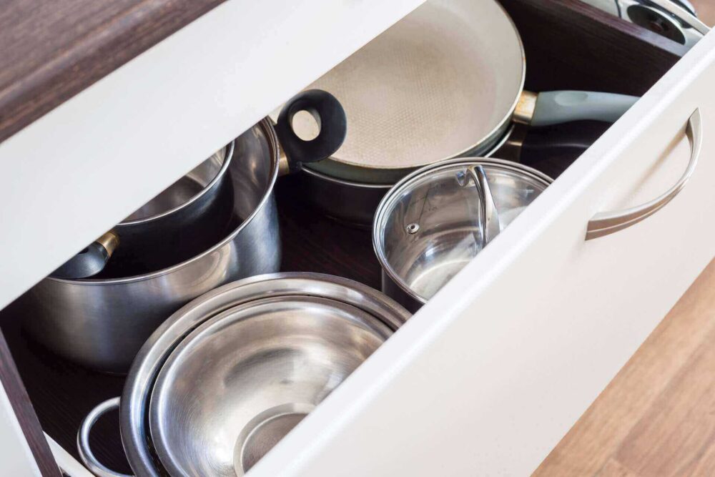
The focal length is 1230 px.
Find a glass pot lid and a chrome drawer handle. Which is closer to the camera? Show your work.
Glass pot lid: at (448, 219), depth ≈ 125.6 cm
Chrome drawer handle: at (654, 205), depth ≈ 99.0 cm
Depths: 99.0 < 125.6
Closer: chrome drawer handle
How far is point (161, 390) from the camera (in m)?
1.044
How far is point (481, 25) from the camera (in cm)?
137.2
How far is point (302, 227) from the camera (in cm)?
132.0
